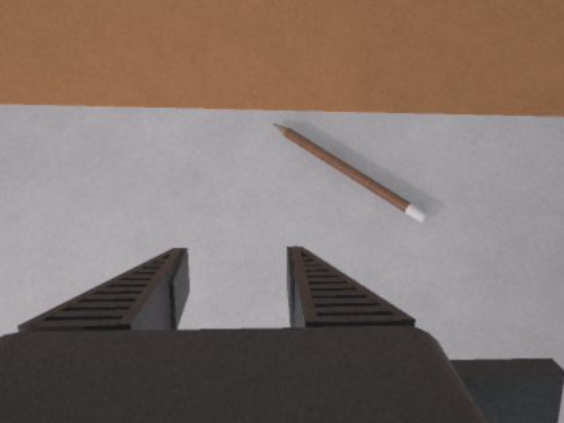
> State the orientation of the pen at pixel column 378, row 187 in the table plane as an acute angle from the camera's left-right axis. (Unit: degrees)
43
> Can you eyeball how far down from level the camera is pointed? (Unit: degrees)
55
